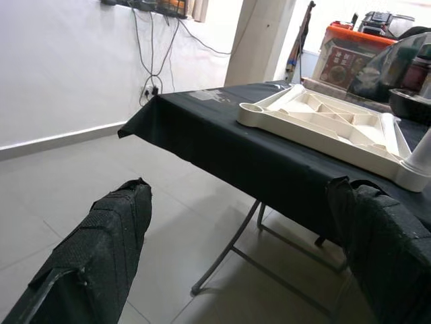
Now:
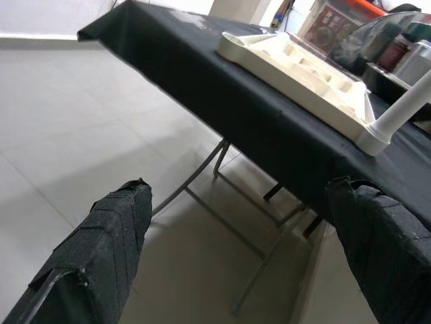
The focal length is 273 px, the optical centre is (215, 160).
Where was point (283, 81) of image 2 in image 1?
[305, 135]
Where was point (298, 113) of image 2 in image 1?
[327, 164]
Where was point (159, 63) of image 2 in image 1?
[188, 142]
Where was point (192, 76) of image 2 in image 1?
[219, 149]
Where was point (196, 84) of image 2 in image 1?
[223, 155]
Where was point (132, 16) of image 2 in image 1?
[159, 108]
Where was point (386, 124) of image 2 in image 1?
[422, 158]
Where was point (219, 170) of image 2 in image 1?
[263, 222]
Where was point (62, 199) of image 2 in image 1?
hidden
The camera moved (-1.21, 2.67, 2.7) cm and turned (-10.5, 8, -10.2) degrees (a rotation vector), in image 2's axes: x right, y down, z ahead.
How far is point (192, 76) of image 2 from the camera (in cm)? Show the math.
In image 1: (219, 149)
Lens distortion: small
Without the rotation = (219, 149) rotated by (10.5, -8, 10.2) degrees = (187, 95)
Parallax in y = 95 − 76 = 19 px
Pixels from centre = 95 − 160 = -65 px
Depth = (focal length × move down − pixels from centre × move ahead) / parallax = (273 × 2.67 − (-65) × 2.7) / 19 = (728.91 − (-175.5)) / 19 = 904.41 / 19 = 47.6 cm
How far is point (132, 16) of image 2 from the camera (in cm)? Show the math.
In image 1: (159, 108)
Lens distortion: small
Without the rotation = (159, 108) rotated by (10.5, -8, 10.2) degrees = (129, 37)
Parallax in y = 37 − 16 = 21 px
Pixels from centre = 37 − 160 = -123 px
Depth = (focal length × move down − pixels from centre × move ahead) / parallax = (273 × 2.67 − (-123) × 2.7) / 21 = (728.91 − (-332.1)) / 21 = 1061.01 / 21 = 50.5 cm
